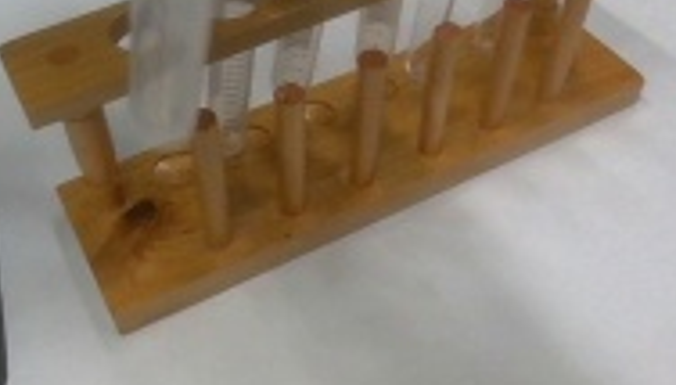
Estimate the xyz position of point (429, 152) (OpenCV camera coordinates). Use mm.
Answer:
(35, -15, 308)

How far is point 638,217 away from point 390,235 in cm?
9.6

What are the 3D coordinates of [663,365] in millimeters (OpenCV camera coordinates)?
(108, 58, 266)

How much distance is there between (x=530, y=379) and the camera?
262 mm

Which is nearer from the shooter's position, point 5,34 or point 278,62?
point 278,62

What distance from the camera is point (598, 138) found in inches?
13.29

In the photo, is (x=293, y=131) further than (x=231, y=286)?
No

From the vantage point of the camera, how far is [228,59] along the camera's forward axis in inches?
10.52

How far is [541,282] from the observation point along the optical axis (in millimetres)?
288

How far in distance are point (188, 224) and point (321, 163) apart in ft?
0.188

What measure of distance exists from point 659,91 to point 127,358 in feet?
0.837

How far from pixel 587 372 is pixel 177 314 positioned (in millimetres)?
141

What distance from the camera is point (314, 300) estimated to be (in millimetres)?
281

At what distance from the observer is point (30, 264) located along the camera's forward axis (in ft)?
0.948

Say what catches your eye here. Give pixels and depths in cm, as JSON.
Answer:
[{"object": "wooden rack", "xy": [372, 134], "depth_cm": 27.8}]

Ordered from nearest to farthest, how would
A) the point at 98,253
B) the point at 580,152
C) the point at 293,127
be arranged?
the point at 293,127 < the point at 98,253 < the point at 580,152

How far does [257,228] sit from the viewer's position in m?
0.284

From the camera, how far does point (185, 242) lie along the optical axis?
0.279m
